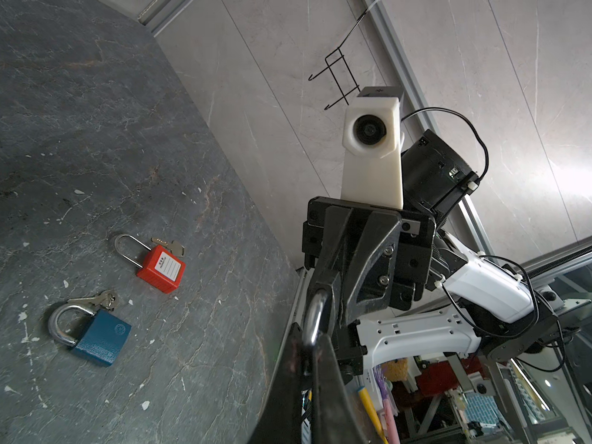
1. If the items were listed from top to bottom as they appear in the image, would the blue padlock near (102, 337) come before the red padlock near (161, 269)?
no
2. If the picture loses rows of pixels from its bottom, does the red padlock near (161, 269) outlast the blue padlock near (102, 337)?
yes
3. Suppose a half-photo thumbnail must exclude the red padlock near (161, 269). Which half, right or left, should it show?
right
